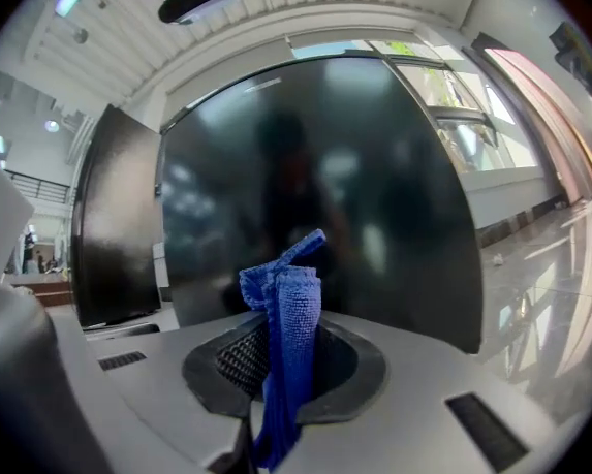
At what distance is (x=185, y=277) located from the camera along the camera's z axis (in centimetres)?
17.9

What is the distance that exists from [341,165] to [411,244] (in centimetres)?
10.4

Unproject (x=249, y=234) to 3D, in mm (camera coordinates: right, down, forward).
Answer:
(-49, -2, 161)

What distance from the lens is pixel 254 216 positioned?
16.1cm

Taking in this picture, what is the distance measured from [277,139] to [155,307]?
92.6 centimetres

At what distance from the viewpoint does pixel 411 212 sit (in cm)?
13.4

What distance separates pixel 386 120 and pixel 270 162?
145mm

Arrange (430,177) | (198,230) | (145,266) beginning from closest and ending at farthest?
(430,177) < (198,230) < (145,266)

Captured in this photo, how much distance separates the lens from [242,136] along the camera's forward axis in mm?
165

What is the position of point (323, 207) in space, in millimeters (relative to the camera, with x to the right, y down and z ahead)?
(27, -29, 149)

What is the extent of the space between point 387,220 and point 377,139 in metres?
0.09

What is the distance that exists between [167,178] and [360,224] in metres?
0.28

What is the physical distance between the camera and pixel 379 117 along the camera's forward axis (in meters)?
0.14

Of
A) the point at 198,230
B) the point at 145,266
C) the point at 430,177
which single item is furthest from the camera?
the point at 145,266

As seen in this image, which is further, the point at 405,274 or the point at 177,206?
the point at 177,206

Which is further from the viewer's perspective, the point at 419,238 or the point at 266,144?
the point at 266,144

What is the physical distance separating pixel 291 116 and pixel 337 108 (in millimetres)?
55

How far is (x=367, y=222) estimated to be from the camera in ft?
0.47

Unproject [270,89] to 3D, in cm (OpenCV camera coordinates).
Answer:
(-3.3, -20.0, 15.9)

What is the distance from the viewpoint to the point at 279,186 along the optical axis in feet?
0.51

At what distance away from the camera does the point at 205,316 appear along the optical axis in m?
0.17

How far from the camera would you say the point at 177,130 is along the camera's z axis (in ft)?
0.63

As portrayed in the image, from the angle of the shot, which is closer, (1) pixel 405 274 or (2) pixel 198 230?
(1) pixel 405 274
